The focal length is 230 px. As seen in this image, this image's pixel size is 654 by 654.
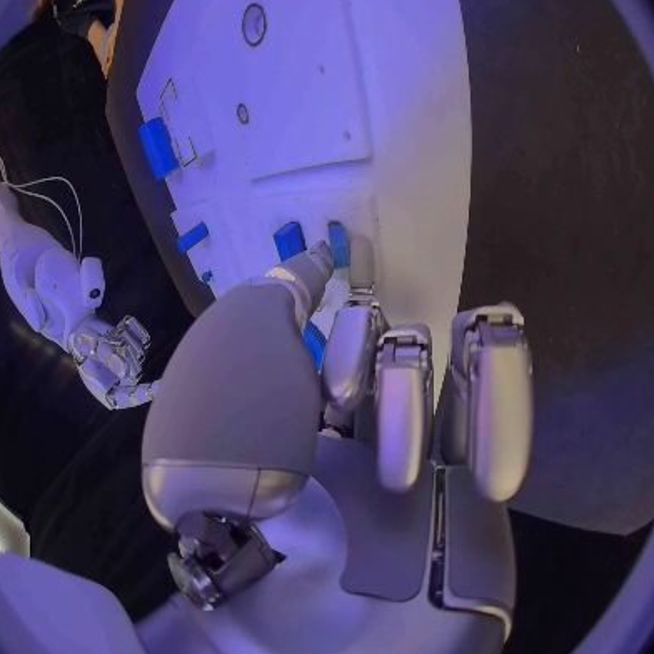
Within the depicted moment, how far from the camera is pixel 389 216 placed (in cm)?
12.3

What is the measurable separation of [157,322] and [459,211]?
127.0 centimetres

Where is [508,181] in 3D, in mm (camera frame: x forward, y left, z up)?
(78, -86, 52)

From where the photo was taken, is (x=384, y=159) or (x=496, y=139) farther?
(x=384, y=159)

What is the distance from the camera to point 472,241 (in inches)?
4.10

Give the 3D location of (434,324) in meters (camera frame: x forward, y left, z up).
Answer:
(0.147, -0.074, 0.001)

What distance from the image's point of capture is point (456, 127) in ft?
0.254

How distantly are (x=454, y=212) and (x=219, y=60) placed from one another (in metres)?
0.182

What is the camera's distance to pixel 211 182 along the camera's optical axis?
0.667 feet

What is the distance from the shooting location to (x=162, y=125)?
0.180 meters

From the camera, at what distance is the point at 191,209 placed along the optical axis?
0.801ft

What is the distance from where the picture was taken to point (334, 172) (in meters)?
0.127

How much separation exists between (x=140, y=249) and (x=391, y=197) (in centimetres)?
112.8

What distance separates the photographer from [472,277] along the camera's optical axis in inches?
4.52

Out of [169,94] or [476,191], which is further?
[169,94]

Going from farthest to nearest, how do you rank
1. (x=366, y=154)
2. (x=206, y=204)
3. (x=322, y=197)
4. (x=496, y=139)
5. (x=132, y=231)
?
(x=132, y=231) > (x=206, y=204) > (x=322, y=197) > (x=366, y=154) > (x=496, y=139)

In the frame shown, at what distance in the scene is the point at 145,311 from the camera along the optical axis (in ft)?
2.969

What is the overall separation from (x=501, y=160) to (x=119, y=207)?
3.703ft

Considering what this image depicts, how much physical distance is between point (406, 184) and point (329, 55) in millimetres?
68

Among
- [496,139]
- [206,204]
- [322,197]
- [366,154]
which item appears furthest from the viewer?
[206,204]

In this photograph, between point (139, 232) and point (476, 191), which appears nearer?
point (476, 191)

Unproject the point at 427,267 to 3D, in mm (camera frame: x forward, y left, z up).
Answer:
(128, -61, 28)

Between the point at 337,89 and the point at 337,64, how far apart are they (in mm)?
11
